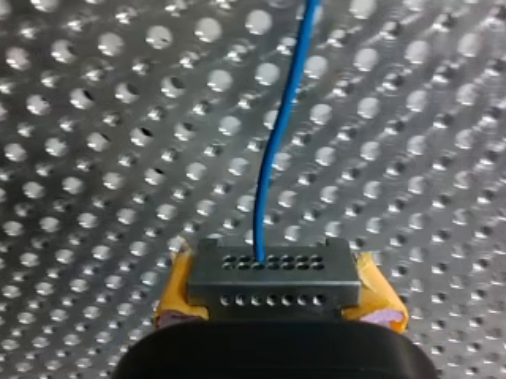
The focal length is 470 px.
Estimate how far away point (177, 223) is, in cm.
23.6
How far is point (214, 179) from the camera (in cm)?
22.2
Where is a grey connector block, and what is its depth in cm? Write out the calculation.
Location: (301, 286)
Endpoints: (188, 280), (357, 278)
Size in the image = √((357 - 188)² + (280 - 278)²) = 169 px
Actual size ≈ 4.4 cm
Depth = focal length · actual size / size in the image = 470 · 4.4 / 169 = 12.2 cm
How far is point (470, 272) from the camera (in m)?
0.243
